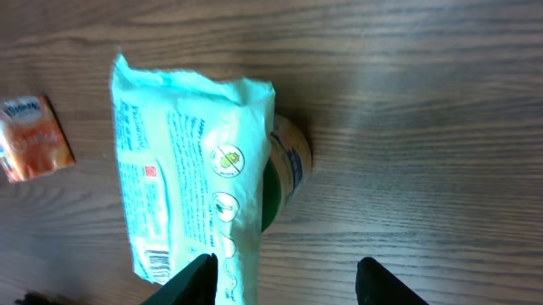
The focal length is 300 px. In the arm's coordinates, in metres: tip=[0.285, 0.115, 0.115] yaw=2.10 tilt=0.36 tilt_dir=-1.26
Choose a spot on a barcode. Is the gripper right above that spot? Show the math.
Barcode: pixel (158, 256)
Spot straight below the gripper: (352, 156)
Gap right in the picture ≈ -0.072 m
Gap up in the picture ≈ -0.025 m
Picture right, in the arm's axes = (cos(yaw), sin(yaw)) = (cos(2.10), sin(2.10)) = (-0.505, 0.863)
Picture up, in the arm's axes = (-sin(yaw), cos(yaw)) = (-0.863, -0.505)
Move = gap right × picture right + gap up × picture up = -0.072 × (-0.505, 0.863) + (-0.025) × (-0.863, -0.505) = (0.058, -0.050) m
Goal = tip + move = (0.285, 0.115) + (0.058, -0.050) = (0.343, 0.065) m
Distance to move = √(0.058² + (-0.050)²) = 0.077 m
Lined up (within 0.02 m)? 0.077 ≥ 0.02, so no
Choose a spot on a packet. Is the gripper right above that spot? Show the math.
Packet: pixel (195, 122)
Spot straight below the gripper: (352, 156)
Gap right in the picture ≈ -0.042 m
Gap up in the picture ≈ 0.042 m
Picture right, in the arm's axes = (cos(yaw), sin(yaw)) = (cos(2.10), sin(2.10)) = (-0.505, 0.863)
Picture up, in the arm's axes = (-sin(yaw), cos(yaw)) = (-0.863, -0.505)
Move = gap right × picture right + gap up × picture up = -0.042 × (-0.505, 0.863) + 0.042 × (-0.863, -0.505) = (-0.015, -0.057) m
Goal = tip + move = (0.285, 0.115) + (-0.015, -0.057) = (0.270, 0.058) m
Distance to move = √((-0.015)² + (-0.057)²) = 0.059 m
Lined up (within 0.02 m)? 0.059 ≥ 0.02, so no
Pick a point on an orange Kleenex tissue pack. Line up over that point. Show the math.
Orange Kleenex tissue pack: pixel (35, 153)
Spot straight below the gripper: (352, 156)
Gap right in the picture ≈ -0.302 m
Gap up in the picture ≈ -0.025 m
Picture right, in the arm's axes = (cos(yaw), sin(yaw)) = (cos(2.10), sin(2.10)) = (-0.505, 0.863)
Picture up, in the arm's axes = (-sin(yaw), cos(yaw)) = (-0.863, -0.505)
Move = gap right × picture right + gap up × picture up = -0.302 × (-0.505, 0.863) + (-0.025) × (-0.863, -0.505) = (0.174, -0.248) m
Goal = tip + move = (0.285, 0.115) + (0.174, -0.248) = (0.459, -0.133) m
Distance to move = √(0.174² + (-0.248)²) = 0.303 m
Lined up already (within 0.02 m)? 0.303 ≥ 0.02, so no
